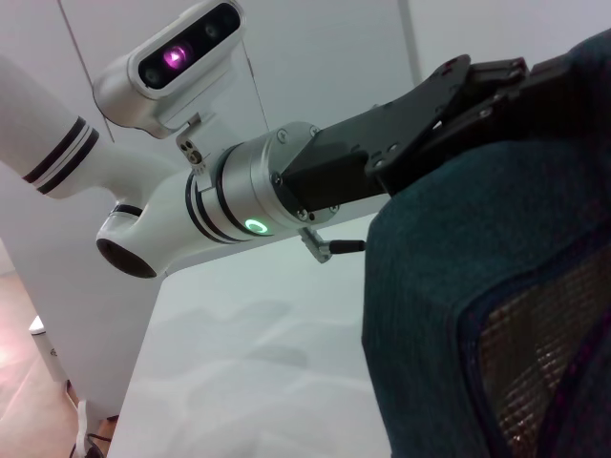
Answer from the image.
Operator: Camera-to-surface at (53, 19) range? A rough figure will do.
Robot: 45 in
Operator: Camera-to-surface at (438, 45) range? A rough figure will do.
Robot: 43 in
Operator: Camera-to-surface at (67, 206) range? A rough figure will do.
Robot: 56 in
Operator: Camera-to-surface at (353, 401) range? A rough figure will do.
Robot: 16 in
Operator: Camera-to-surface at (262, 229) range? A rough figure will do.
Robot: 13 in
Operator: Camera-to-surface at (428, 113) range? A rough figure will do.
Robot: 9 in
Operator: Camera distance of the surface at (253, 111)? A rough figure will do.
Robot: 49 in
